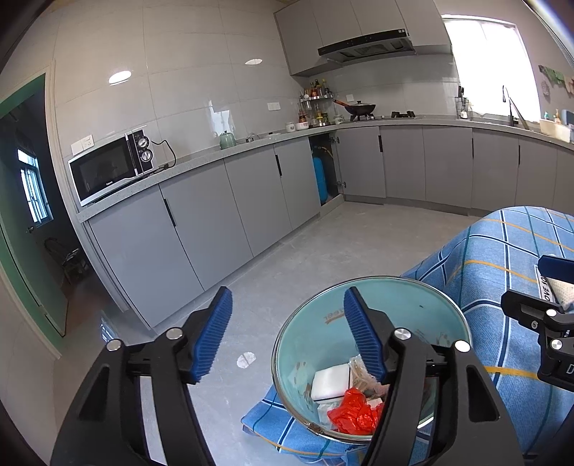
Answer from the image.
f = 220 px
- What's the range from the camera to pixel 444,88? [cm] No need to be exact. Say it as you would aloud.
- one hundred thirty-six centimetres
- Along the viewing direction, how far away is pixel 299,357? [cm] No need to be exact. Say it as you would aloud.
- twenty-seven centimetres
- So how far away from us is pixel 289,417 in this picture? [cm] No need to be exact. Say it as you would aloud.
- thirty centimetres
